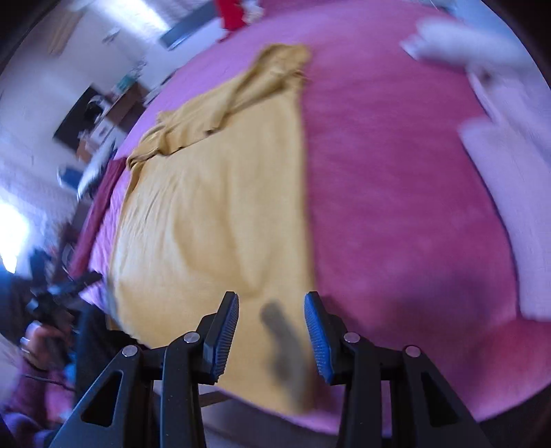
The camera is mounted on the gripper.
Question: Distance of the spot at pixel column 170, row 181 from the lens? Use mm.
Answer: It's about 262 mm away.

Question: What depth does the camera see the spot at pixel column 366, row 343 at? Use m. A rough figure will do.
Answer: Maybe 0.07 m.

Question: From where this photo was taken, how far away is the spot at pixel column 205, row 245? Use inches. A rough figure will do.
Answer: That's 7 in.

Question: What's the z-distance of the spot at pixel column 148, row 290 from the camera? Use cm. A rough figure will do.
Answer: 22 cm.

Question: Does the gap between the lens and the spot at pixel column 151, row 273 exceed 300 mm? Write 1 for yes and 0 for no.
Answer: 0

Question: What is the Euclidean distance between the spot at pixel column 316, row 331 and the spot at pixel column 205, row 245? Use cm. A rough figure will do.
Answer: ~13 cm

